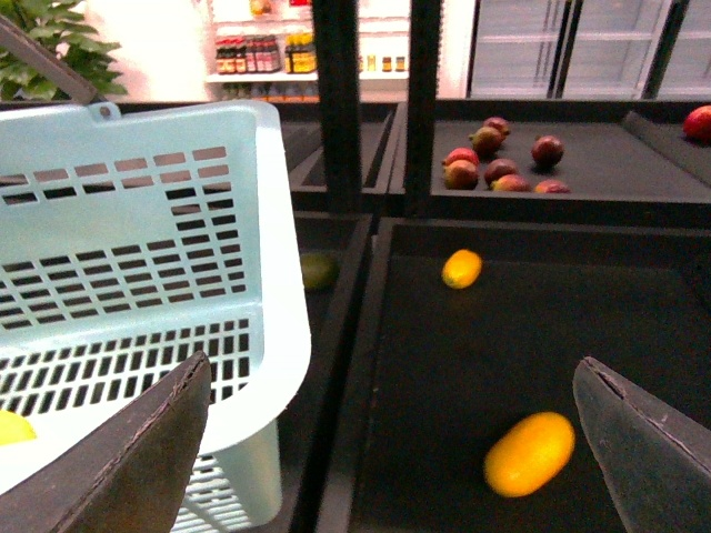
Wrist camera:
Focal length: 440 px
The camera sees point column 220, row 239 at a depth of 41.8 centimeters.
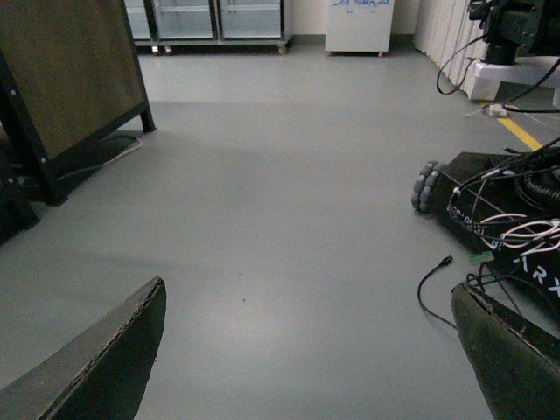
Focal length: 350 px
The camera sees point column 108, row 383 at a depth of 7.2 centimeters.
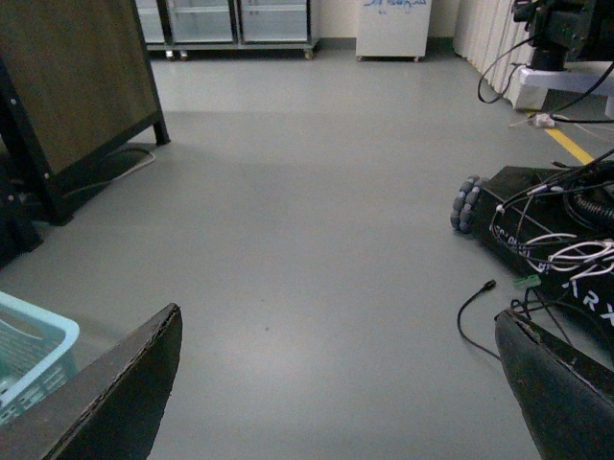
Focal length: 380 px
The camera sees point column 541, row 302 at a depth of 78.5 centimeters.
